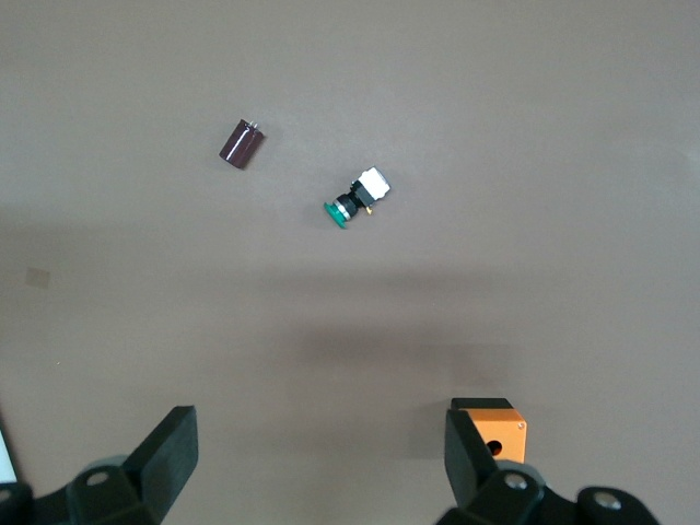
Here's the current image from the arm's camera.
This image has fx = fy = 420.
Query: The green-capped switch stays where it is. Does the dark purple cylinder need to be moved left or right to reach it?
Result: right
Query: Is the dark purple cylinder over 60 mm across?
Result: No.
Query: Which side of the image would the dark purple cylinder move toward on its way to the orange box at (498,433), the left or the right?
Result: right
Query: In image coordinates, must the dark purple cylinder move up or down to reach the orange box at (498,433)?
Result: down
